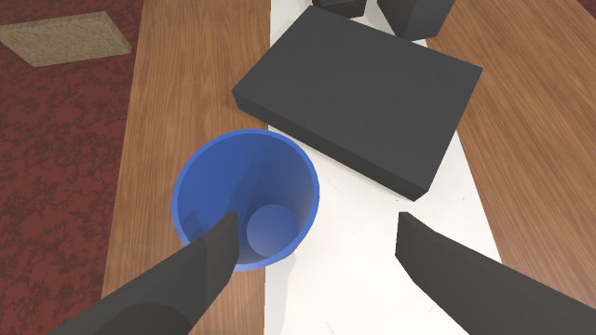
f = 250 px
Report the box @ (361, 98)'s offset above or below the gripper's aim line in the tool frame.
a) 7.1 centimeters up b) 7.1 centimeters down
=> a
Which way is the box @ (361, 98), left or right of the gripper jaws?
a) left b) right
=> b
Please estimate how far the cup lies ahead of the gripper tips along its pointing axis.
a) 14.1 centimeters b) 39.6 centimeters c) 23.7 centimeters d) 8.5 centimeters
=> d
